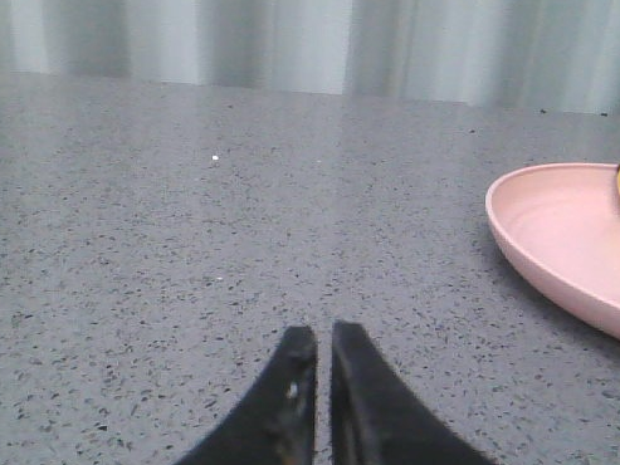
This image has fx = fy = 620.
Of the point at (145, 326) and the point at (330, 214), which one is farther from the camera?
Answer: the point at (330, 214)
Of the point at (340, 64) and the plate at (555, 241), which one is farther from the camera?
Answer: the point at (340, 64)
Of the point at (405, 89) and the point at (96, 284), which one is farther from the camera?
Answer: the point at (405, 89)
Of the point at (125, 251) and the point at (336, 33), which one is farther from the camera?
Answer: the point at (336, 33)
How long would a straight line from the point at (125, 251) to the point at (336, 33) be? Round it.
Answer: 38 centimetres
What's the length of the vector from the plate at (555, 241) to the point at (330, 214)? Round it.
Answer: 13 centimetres
